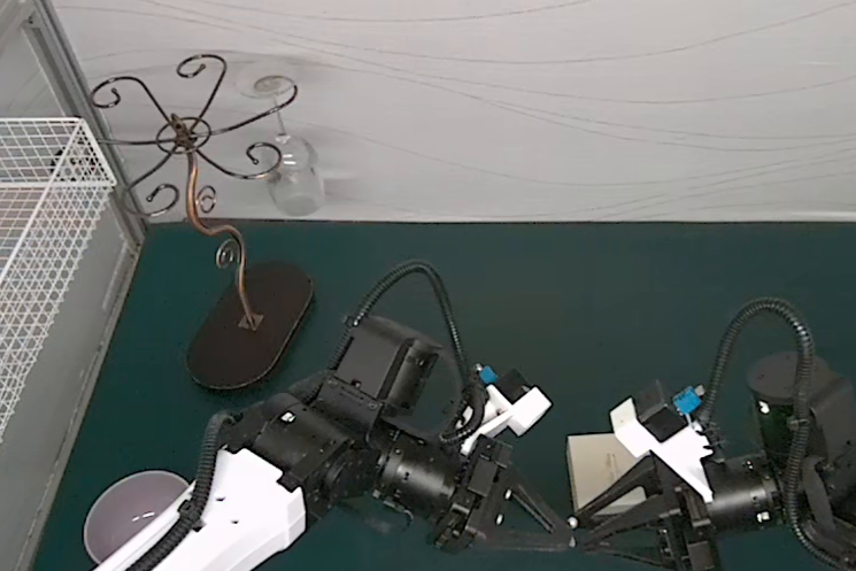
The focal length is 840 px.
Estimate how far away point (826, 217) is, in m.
1.276
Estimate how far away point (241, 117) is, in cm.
89.3
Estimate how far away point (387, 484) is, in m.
0.623
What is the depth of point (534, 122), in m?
1.152
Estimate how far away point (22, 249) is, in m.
0.669
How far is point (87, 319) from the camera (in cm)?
114.2
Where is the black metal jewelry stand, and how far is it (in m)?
(230, 354), 1.073 m
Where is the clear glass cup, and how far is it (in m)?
(294, 177), 1.041 m
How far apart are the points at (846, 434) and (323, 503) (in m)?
0.361
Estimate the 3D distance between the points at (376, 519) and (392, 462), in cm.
4.2
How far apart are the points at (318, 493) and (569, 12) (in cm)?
70.2
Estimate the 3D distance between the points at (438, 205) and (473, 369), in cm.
56.8
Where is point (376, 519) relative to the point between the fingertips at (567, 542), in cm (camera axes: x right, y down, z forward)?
-14.2, -2.8, -4.0
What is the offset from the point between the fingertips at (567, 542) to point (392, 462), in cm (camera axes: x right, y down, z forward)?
-13.1, -6.8, -3.0
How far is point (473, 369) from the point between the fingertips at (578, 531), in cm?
15.6
